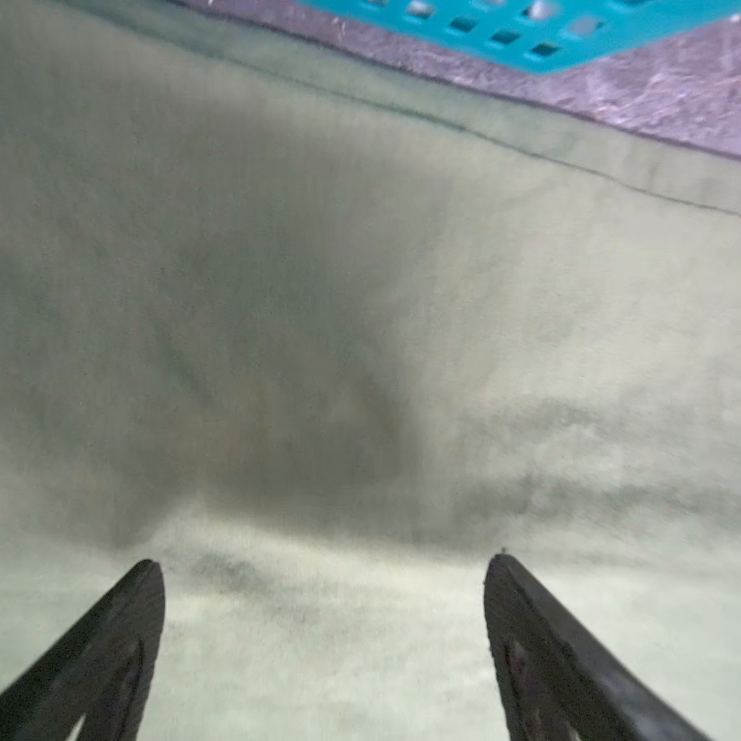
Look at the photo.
For a narrow frame that holds only half the photo, left or right, which half should go in so the part of the teal basket at column 530, row 34 is included? Right.
Panning which way, right or left, would be a mistake if you want the teal basket at column 530, row 34 centred in the shot? Left.
